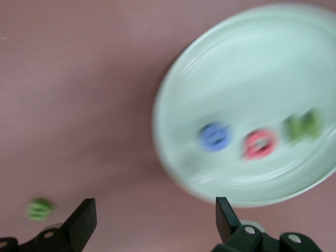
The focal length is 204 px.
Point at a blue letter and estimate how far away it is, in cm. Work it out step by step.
Pixel: (215, 136)
Opposite edges: (201, 143), (229, 129)
Size in the image = √((229 − 201)² + (143 − 129)²) = 31 px
Actual size ≈ 3.4 cm
Distance from the camera = focal length × actual size / size in the image = 204 × 3.4 / 31 = 22.4 cm
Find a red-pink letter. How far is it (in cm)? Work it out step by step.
Pixel: (259, 144)
Opposite edges: (243, 145), (276, 141)
Size in the image = √((276 − 243)² + (145 − 141)²) = 33 px
Actual size ≈ 3.5 cm
Distance from the camera = focal length × actual size / size in the image = 204 × 3.5 / 33 = 21.6 cm
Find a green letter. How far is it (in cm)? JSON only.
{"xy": [303, 125], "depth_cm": 21.3}
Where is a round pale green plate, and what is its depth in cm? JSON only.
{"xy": [178, 172], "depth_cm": 21.6}
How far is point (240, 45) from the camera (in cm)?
18.7
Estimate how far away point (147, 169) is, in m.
0.249
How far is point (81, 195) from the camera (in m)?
0.269
